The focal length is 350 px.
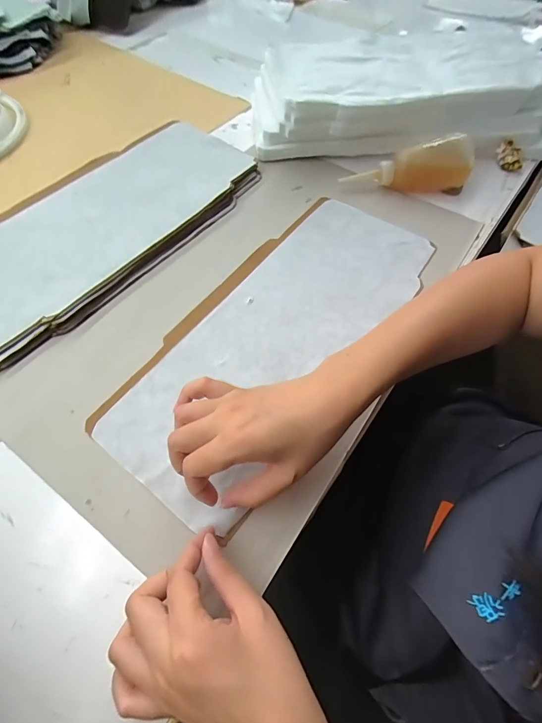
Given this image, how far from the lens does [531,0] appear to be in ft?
3.824

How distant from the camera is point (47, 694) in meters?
0.237

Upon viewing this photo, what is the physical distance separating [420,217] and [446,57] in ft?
0.981

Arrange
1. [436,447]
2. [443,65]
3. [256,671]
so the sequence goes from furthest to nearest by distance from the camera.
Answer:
[443,65] > [436,447] > [256,671]

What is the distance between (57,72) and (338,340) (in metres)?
0.714

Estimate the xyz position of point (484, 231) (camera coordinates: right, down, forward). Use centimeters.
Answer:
(28.4, -17.3, 47.0)

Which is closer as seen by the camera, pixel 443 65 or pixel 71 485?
pixel 71 485

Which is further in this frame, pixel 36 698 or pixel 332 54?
pixel 332 54

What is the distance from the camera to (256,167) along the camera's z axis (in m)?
0.510

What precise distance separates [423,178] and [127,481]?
523mm

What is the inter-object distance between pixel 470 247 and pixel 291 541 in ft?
1.360

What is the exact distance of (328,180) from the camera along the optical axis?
51.0 cm

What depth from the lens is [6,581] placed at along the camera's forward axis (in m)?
0.271

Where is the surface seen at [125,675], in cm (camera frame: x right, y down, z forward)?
(-8.9, 19.3, 21.8)

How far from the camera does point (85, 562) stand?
27.7 centimetres

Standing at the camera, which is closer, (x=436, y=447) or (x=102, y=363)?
(x=102, y=363)

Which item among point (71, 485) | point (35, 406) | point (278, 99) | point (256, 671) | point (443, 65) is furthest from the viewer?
point (443, 65)

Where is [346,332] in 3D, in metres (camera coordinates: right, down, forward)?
(0.082, -0.031, 0.386)

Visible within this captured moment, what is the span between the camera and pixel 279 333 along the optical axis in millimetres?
383

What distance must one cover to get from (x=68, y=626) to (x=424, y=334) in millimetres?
346

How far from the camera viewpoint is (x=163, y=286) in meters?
0.410

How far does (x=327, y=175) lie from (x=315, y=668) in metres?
0.616

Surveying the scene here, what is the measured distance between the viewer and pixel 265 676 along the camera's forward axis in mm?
198
